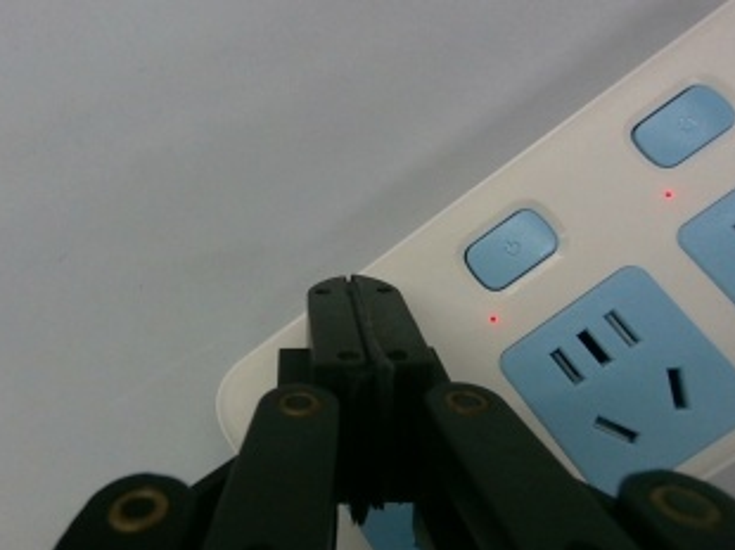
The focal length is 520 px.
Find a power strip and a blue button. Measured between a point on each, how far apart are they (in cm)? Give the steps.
Power strip: pixel (603, 280), depth ≈ 10.2 cm
Blue button: pixel (698, 114), depth ≈ 10.3 cm
Offset in the image plane ≈ 3.9 cm
Depth offset = 10.3 - 10.2 = 0.1 cm
Total distance = √(offset in the image plane² + depth offset²) = √(3.9² + 0.1²) = 3.9 cm
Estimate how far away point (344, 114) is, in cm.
15.2
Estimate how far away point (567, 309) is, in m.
0.102
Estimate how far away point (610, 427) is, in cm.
9.8
